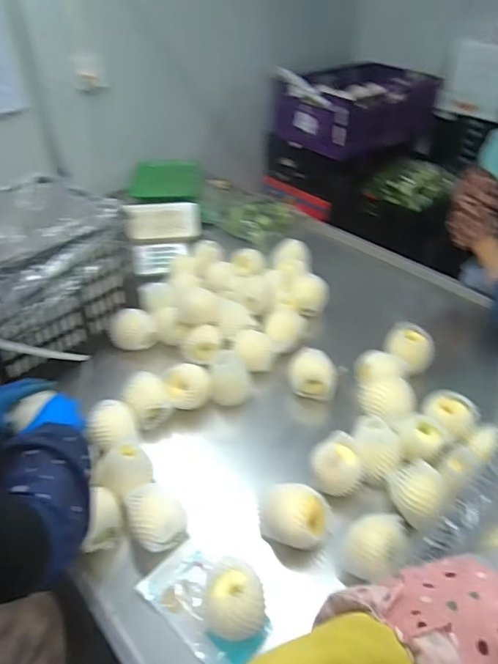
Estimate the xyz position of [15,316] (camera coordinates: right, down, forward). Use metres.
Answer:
(-0.435, -0.029, 0.882)

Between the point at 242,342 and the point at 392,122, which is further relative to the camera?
the point at 392,122

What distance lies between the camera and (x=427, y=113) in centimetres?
196.1

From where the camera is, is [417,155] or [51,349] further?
[417,155]

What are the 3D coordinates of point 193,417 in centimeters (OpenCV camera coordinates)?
(-10.7, 16.5, 91.9)

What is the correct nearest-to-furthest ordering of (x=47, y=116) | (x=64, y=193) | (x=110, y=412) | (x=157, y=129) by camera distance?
(x=110, y=412) → (x=64, y=193) → (x=47, y=116) → (x=157, y=129)

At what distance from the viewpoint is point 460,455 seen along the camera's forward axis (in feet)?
2.460

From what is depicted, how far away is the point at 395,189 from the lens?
178.3 cm

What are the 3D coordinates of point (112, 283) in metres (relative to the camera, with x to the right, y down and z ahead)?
(-0.294, -0.103, 1.020)

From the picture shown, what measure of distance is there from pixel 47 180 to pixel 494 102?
5.265 ft

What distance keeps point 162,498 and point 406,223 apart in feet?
4.683

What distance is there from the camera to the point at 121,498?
733 millimetres

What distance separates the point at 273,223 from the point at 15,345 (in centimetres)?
79.0

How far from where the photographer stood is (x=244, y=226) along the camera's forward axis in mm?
1412

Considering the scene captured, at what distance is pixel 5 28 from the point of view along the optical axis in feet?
4.093

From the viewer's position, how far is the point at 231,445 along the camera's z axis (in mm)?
906

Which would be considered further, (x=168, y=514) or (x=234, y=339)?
(x=234, y=339)

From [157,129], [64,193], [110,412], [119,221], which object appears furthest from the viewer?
[157,129]

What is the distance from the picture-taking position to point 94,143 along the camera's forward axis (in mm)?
1545

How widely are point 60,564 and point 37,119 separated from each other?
4.329ft

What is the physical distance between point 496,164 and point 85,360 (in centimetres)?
98.1

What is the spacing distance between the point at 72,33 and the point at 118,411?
114.7 cm

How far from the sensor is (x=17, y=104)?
1351 millimetres
